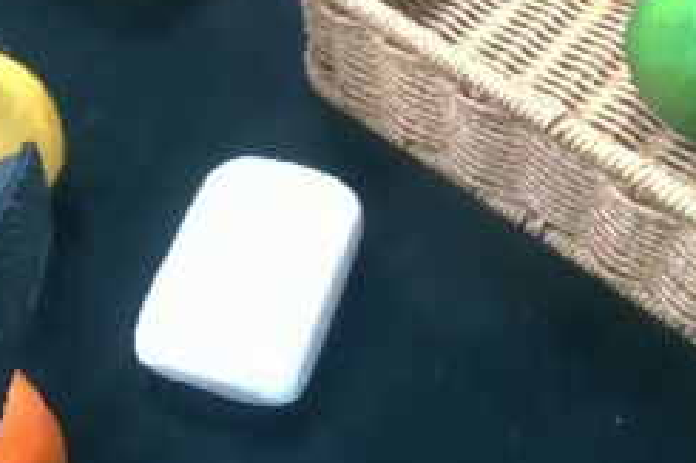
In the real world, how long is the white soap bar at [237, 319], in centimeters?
around 8.6 cm
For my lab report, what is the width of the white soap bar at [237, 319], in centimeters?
around 6.0 cm
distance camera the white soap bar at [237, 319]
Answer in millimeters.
around 308 mm
